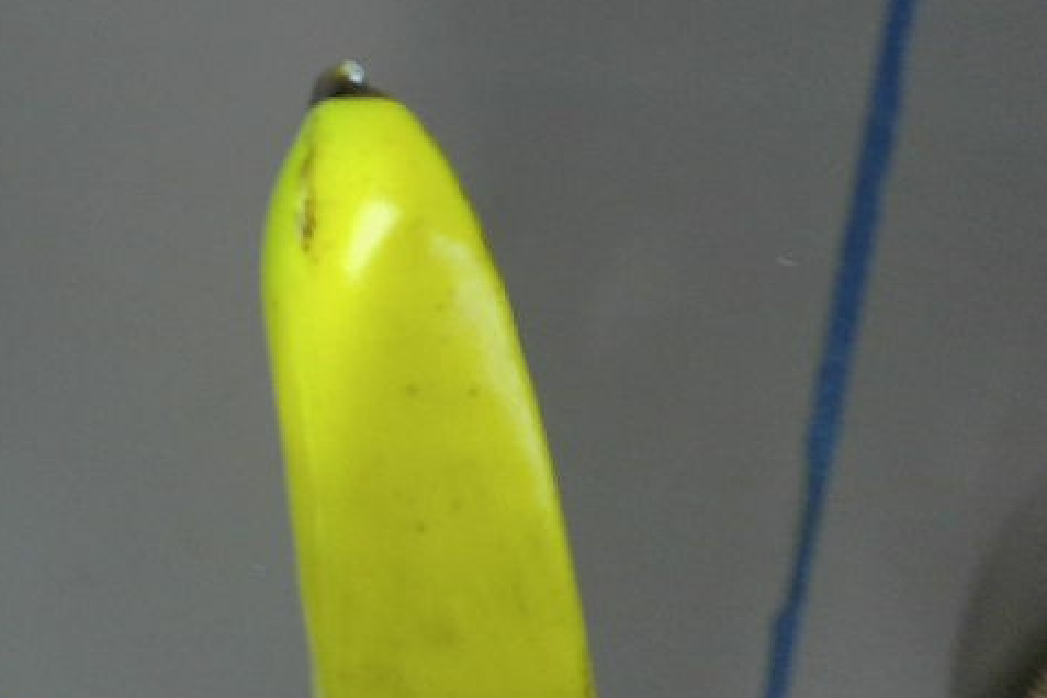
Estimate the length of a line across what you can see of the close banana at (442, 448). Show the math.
Physical size ≈ 3.4 cm
Opposite edges: (286, 469), (543, 436)
Apparent size = √((543 - 286)² + (469 - 436)²) = 259 px
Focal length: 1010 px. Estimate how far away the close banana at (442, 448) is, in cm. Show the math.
Distance = focal length × physical size / apparent size = 1010 × 3.4 / 259 = 13.3 cm
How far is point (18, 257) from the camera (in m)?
0.468
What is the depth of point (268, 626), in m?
0.427
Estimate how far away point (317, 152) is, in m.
0.141
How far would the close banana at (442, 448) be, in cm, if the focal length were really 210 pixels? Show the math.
Distance = focal length × physical size / apparent size = 210 × 3.4 / 259 = 2.8 cm
